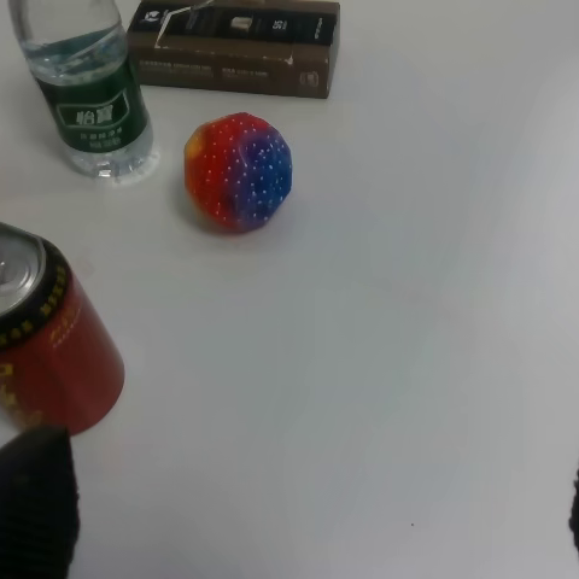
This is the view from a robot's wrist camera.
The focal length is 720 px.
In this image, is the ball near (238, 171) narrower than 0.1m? Yes.
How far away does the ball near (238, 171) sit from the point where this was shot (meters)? 0.421m.
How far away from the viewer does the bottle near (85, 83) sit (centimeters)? 43.3cm.
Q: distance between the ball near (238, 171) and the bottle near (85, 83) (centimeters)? 10.7cm.
